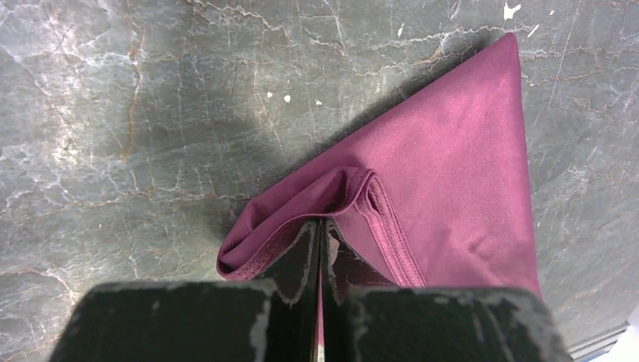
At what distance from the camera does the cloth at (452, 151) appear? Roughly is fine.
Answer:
17 cm
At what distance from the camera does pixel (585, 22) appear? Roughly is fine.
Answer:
18 cm
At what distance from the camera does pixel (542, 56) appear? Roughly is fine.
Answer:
18 cm
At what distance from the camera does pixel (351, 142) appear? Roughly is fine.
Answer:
15 cm
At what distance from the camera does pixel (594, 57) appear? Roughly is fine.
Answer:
20 cm
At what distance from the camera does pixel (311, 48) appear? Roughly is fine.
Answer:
12 cm
